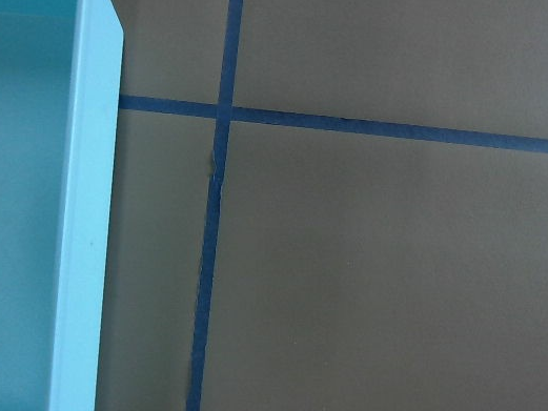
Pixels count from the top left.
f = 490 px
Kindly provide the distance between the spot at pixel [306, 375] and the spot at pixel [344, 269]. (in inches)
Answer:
3.2 inches.
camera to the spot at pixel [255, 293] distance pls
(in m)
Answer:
0.351 metres.
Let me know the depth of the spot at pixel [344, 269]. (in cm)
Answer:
35.4 centimetres.
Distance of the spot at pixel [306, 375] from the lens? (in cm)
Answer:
35.0 centimetres.
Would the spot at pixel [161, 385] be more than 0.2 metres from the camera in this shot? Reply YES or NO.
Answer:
YES.
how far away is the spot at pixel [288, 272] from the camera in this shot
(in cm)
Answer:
35.3 centimetres.
